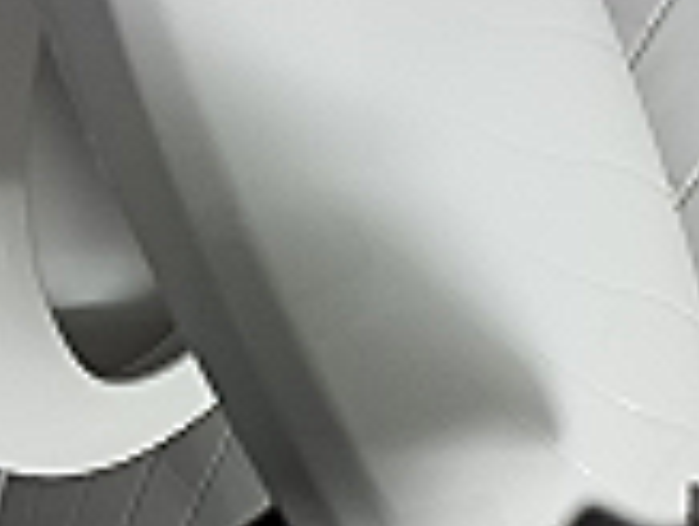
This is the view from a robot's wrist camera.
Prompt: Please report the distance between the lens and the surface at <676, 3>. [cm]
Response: 37.6 centimetres

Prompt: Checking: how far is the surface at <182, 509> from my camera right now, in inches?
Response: 26.2 inches

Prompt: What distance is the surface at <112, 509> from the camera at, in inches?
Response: 28.7 inches

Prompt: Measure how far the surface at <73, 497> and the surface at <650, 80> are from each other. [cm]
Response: 80.8 centimetres

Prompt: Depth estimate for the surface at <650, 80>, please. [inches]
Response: 15.2 inches

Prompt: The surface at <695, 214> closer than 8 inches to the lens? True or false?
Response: false

